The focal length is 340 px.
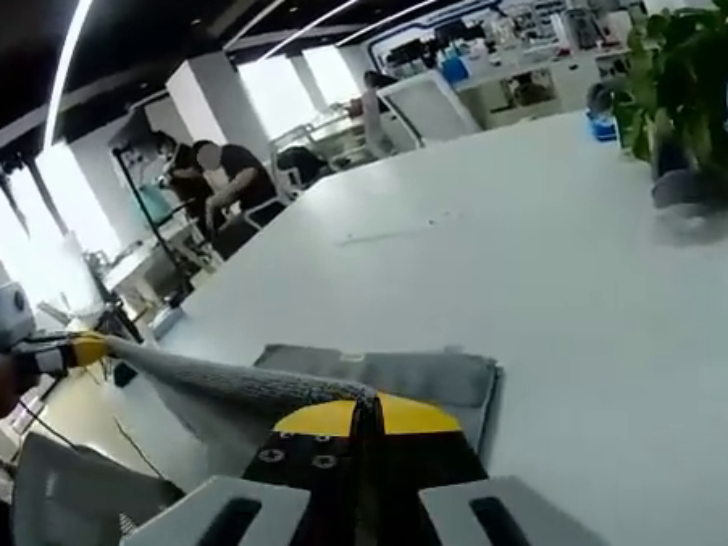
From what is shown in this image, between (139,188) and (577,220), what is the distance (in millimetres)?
2221

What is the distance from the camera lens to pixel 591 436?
0.205 m

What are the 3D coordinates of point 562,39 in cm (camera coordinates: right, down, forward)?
(207.5, -232.7, 244.1)

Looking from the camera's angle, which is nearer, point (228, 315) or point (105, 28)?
point (228, 315)

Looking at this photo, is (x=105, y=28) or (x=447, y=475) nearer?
(x=447, y=475)

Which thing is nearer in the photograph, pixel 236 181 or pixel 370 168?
pixel 370 168

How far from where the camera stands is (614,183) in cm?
45.4

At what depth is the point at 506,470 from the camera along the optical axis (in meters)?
0.222

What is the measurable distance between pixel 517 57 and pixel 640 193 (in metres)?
2.963

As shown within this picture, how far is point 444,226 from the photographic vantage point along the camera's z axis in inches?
23.63

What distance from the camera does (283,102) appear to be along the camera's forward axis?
5182 millimetres

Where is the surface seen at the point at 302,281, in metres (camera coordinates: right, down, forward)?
(-0.119, 0.018, 0.660)

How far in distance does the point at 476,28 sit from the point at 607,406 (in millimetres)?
6552

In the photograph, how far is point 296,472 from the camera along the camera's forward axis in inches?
2.54

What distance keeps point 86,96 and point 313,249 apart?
14.784 ft

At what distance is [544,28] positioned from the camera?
4.415m

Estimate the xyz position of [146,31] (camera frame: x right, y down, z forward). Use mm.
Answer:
(-2413, -2603, 2466)

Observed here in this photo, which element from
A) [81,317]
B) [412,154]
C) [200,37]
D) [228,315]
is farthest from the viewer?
[200,37]

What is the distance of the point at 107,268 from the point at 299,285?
121.48 inches

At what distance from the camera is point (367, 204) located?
88.1cm

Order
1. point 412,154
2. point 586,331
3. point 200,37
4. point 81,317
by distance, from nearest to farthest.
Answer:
point 586,331 < point 81,317 < point 412,154 < point 200,37

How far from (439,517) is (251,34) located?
19.495 ft

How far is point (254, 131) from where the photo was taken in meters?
4.372
